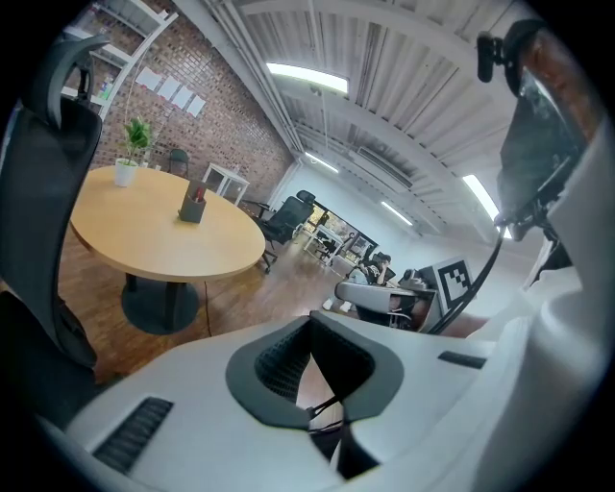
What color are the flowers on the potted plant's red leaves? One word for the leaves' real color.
Green
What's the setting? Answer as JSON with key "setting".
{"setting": "office or workshop"}
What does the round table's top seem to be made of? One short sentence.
It seems to be made of light wood or a wood-look laminate.
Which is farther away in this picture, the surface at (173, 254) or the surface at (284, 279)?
the surface at (284, 279)
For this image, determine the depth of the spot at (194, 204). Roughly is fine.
0.5 metres
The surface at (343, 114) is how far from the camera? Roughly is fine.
1.9 metres
